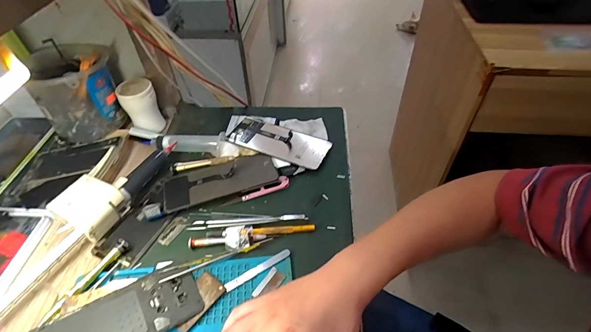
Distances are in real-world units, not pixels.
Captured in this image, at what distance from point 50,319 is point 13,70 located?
0.805ft

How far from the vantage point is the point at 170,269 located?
378mm

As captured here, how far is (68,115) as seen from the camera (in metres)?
0.490

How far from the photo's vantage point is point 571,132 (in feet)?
2.228

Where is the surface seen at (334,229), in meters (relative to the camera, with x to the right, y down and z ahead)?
(0.050, 0.081, 0.411)

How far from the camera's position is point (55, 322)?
33.0 cm

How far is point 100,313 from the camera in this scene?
0.340m

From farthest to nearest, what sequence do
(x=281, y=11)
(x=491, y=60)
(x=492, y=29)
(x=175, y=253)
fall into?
(x=281, y=11), (x=492, y=29), (x=491, y=60), (x=175, y=253)

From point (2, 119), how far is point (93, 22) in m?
0.258

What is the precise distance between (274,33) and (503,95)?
6.388 ft

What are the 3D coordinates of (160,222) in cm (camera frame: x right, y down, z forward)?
(-18.1, 7.6, 43.4)

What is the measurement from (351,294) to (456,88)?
958mm

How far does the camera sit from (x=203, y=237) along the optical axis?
16.05 inches

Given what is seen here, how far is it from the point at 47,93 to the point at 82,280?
0.284 metres

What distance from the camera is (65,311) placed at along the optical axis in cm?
33.8

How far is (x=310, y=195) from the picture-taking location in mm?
455

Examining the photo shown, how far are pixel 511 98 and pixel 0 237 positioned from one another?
2.899 feet

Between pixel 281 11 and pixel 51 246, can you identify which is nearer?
pixel 51 246

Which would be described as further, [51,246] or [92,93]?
[92,93]

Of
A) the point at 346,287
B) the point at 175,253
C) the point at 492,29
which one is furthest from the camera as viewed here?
the point at 492,29

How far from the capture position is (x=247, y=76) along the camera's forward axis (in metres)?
1.296

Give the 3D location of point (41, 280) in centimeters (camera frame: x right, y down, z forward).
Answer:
(-28.6, 13.0, 36.4)

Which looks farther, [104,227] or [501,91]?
[501,91]
